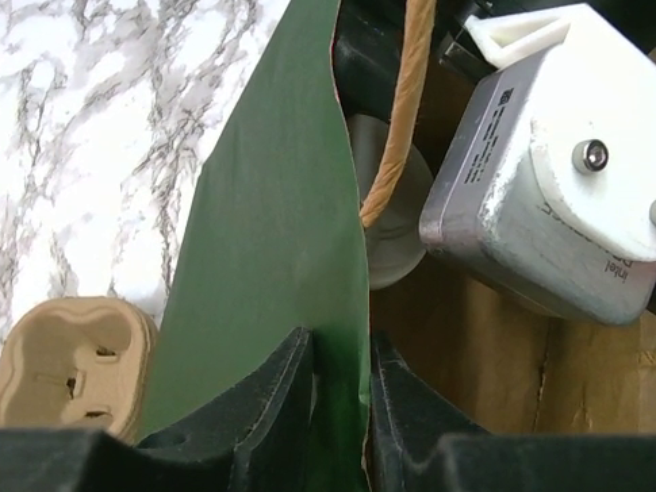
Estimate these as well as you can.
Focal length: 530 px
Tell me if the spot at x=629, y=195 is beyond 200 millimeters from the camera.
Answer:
No.
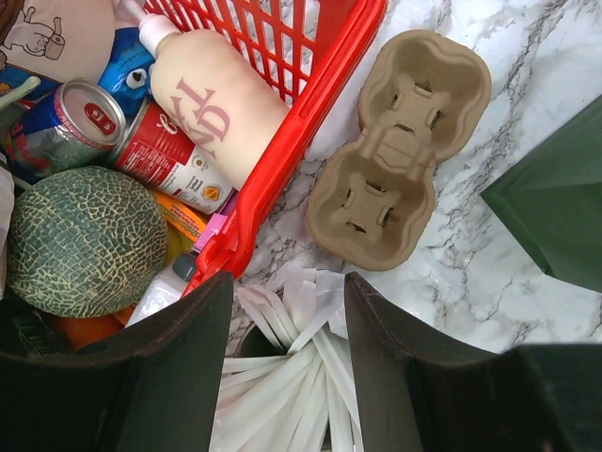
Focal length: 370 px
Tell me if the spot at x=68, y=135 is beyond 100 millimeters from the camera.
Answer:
Yes.
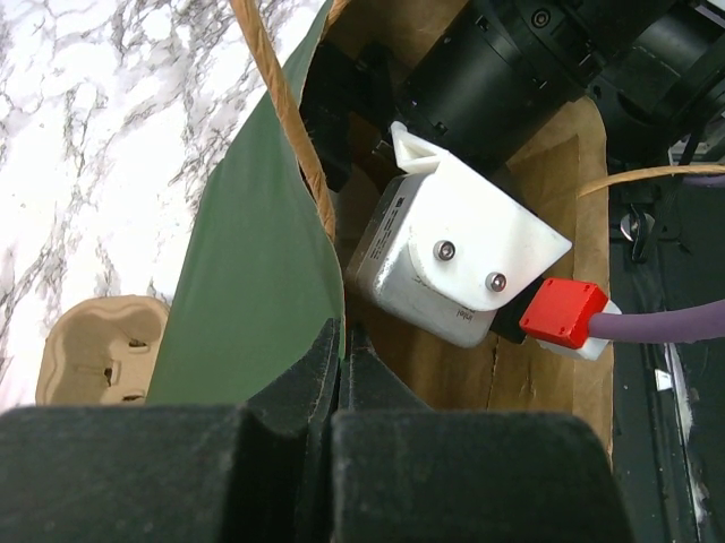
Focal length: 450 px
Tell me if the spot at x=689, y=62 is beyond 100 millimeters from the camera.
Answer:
Yes.
